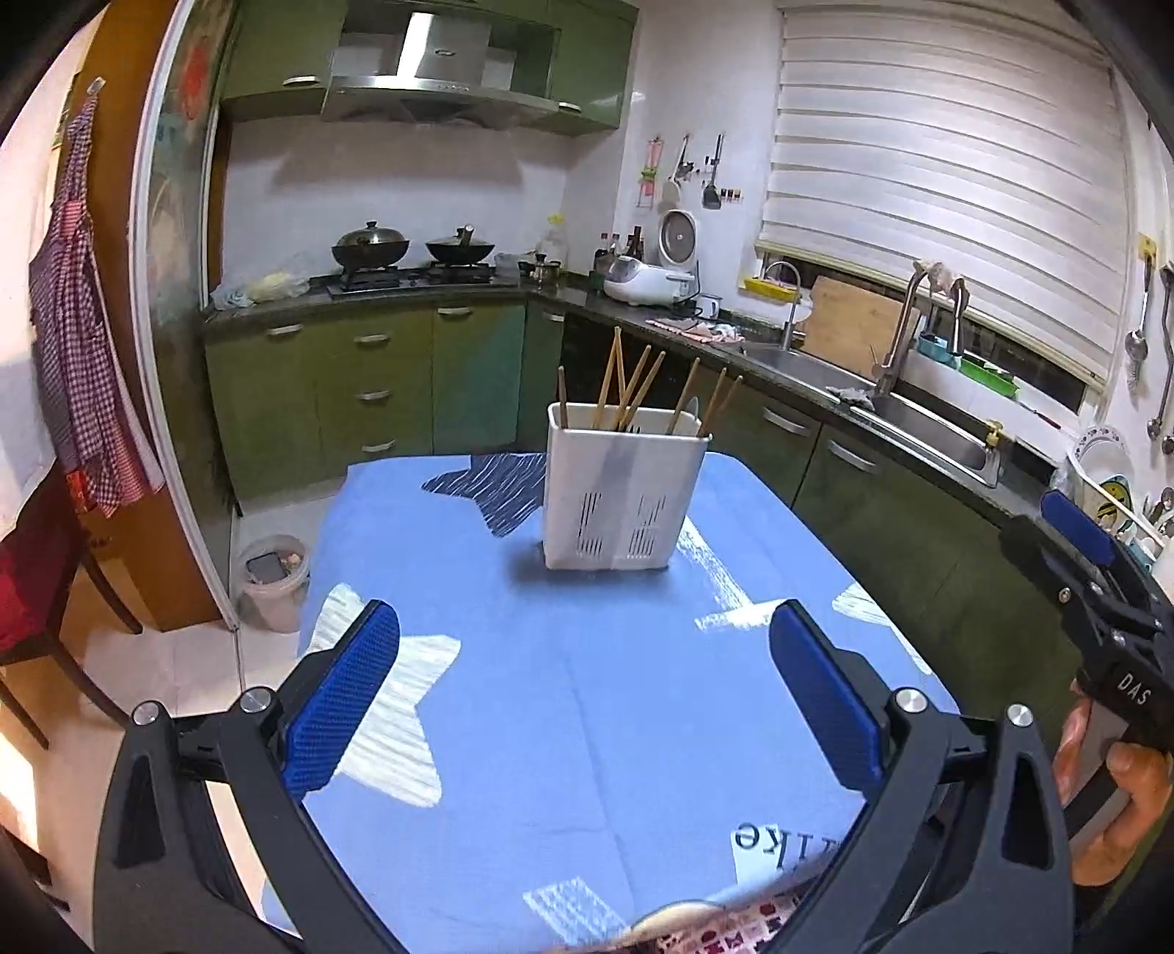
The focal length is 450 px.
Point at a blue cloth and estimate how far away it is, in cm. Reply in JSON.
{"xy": [617, 733], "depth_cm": 30.1}
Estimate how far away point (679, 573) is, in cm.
47.4
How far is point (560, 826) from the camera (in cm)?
23.1
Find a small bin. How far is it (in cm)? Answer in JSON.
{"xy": [617, 492], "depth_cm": 40.9}
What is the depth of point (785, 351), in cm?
130.5
